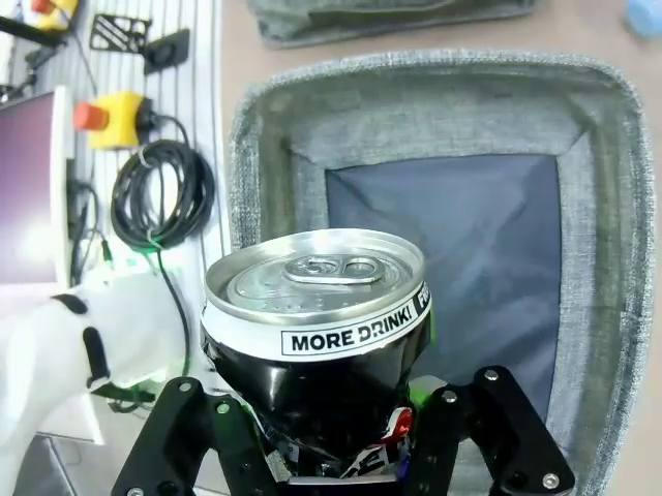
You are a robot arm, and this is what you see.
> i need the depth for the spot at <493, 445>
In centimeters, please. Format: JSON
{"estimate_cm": 9.7}
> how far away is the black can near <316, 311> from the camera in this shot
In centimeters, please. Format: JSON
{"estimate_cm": 9.2}
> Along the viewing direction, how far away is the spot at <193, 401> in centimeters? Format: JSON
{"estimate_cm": 10.7}
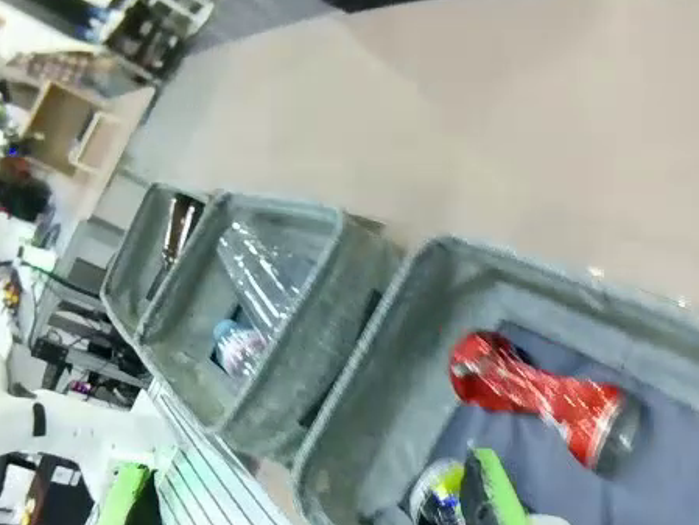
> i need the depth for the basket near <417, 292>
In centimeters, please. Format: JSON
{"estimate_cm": 39.8}
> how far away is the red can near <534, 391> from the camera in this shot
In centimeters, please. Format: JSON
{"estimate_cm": 32.6}
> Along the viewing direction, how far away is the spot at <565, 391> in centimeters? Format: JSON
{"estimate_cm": 30.9}
